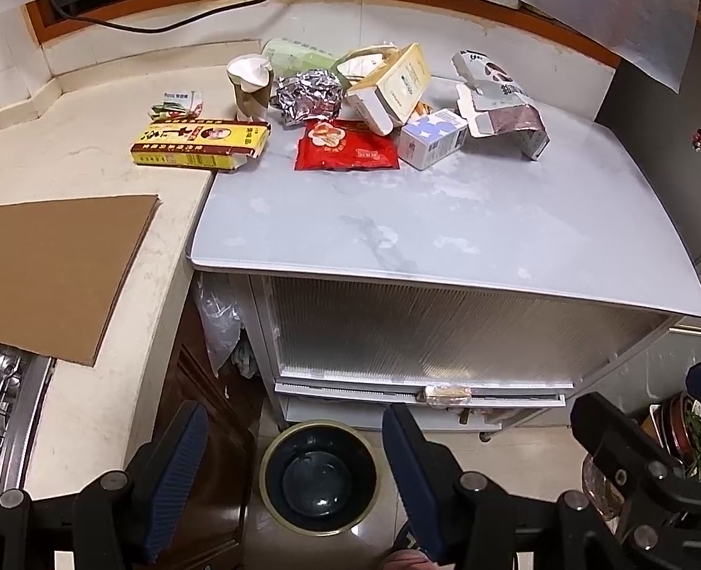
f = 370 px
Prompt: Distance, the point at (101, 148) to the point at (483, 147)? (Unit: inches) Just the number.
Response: 20.2

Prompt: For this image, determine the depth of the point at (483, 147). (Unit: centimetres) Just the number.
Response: 45.6

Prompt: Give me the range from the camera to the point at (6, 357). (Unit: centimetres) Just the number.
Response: 22.3

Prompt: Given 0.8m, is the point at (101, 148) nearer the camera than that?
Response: yes

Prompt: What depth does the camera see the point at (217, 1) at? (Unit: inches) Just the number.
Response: 16.9

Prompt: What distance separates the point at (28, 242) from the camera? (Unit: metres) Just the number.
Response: 0.292

